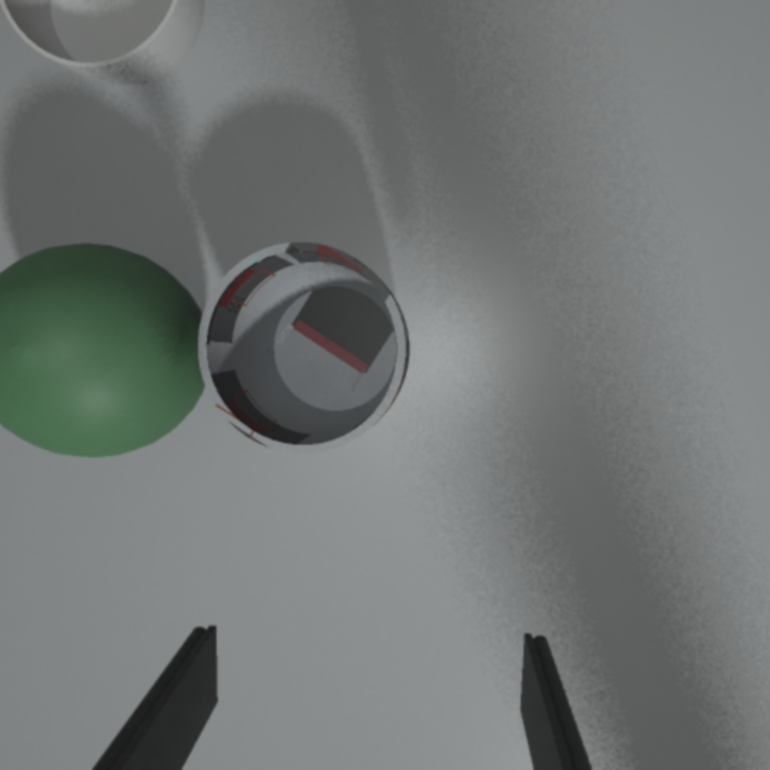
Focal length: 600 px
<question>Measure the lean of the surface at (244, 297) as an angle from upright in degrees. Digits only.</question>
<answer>4</answer>
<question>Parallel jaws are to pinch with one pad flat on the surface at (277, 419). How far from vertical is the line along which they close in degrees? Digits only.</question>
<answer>83</answer>
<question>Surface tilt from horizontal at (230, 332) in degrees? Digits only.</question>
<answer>86</answer>
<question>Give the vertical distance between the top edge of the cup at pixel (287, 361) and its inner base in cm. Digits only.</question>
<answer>4.2</answer>
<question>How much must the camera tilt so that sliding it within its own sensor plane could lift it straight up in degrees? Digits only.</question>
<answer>81</answer>
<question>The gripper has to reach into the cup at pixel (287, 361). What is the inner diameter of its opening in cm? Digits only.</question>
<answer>5.6</answer>
